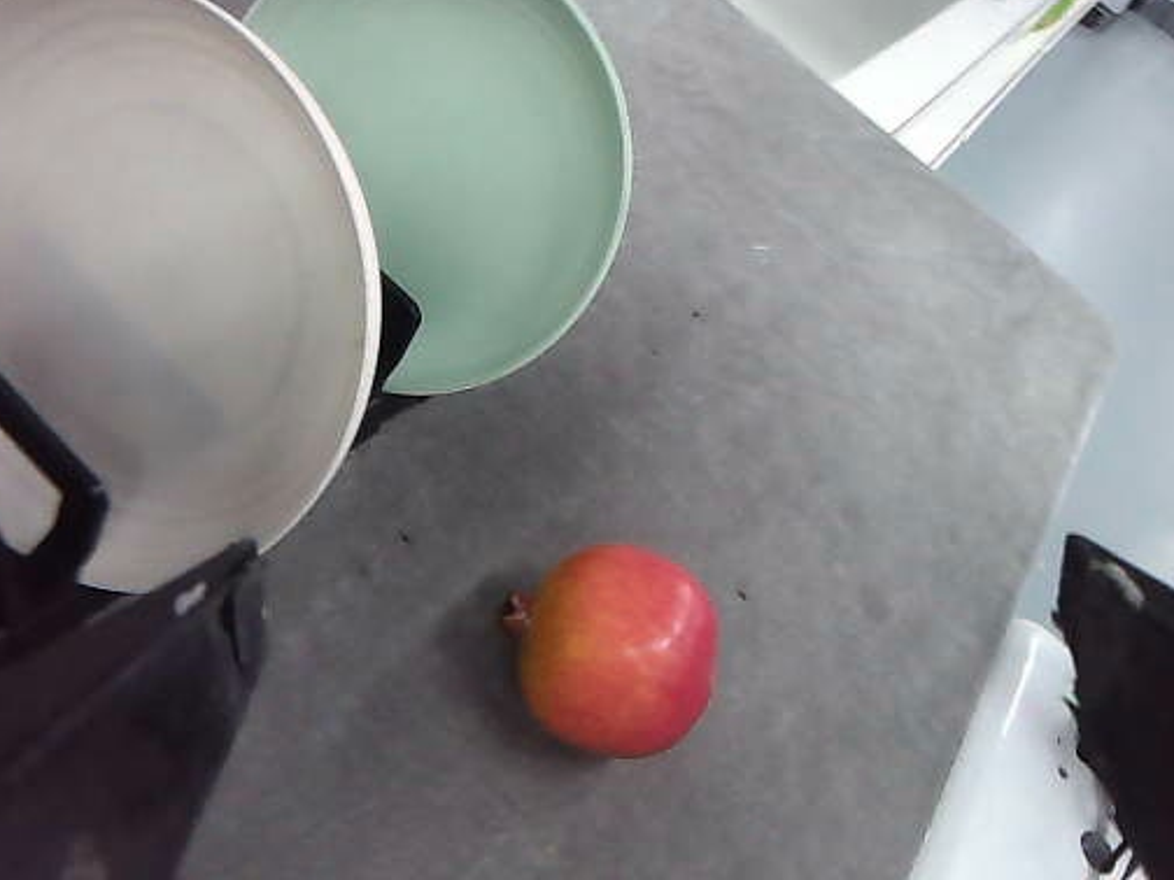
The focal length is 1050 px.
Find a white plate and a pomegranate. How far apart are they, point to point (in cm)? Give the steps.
White plate: at (129, 203), depth: about 37.5 cm
Pomegranate: at (616, 634), depth: about 40.1 cm
Offset in the image plane: about 23.4 cm
Depth offset = 40.1 - 37.5 = 2.6 cm
Total distance = sqrt(offset in the image plane^2 + depth offset^2) = sqrt(23.4^2 + 2.6^2) = 23.5 cm
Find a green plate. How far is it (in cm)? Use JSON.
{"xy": [460, 75], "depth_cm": 47.8}
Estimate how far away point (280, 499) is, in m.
0.355
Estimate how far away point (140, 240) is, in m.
0.377
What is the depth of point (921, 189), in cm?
90.8
